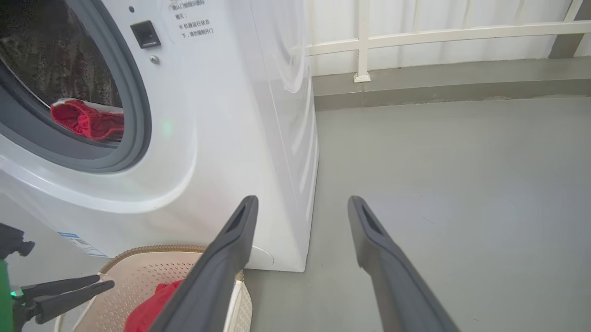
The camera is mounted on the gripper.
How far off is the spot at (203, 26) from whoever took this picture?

Approx. 17.2 cm.

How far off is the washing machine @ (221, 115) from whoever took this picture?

Approx. 22.2 cm.

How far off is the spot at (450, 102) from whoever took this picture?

Approx. 81.7 cm.

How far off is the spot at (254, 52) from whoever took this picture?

Approx. 20.4 cm.

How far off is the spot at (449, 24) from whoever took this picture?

Approx. 77.5 cm.

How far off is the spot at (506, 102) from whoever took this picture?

Approx. 76.7 cm.

